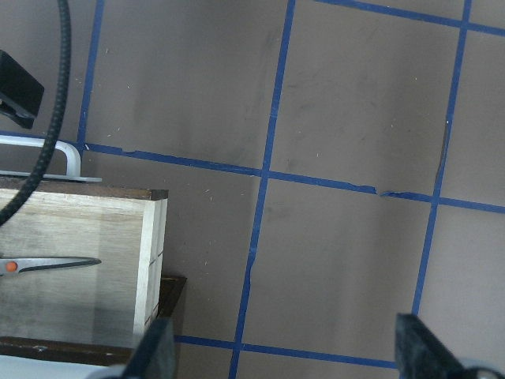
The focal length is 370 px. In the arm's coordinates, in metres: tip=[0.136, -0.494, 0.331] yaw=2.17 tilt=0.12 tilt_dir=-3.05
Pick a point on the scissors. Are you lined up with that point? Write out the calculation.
Scissors: pixel (9, 264)
Going straight down, the gripper lands at: (250, 234)
Error right in the picture ~ -0.244 m
Error up in the picture ~ -0.009 m
Picture right, in the arm's axes = (cos(yaw), sin(yaw)) = (cos(2.17), sin(2.17)) = (-0.564, 0.826)
Picture up, in the arm's axes = (-sin(yaw), cos(yaw)) = (-0.826, -0.564)
Move = error right * picture right + error up * picture up = -0.244 * (-0.564, 0.826) + (-0.009) * (-0.826, -0.564) = (0.145, -0.196) m
New position = tip + move = (0.136, -0.494) + (0.145, -0.196) = (0.281, -0.690) m
Distance to move = sqrt(0.145**2 + (-0.196)**2) = 0.244 m
Lined up (within 0.02 m)? 0.244 >= 0.02, so no
